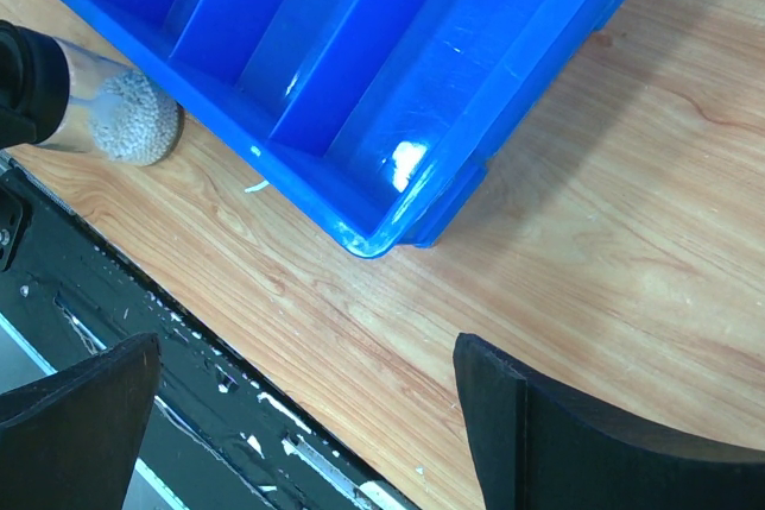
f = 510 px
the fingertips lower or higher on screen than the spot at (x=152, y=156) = lower
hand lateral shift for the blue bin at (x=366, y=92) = right by 1.1 inches
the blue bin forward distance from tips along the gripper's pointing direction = 7.6 inches
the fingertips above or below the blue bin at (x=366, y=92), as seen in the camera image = below
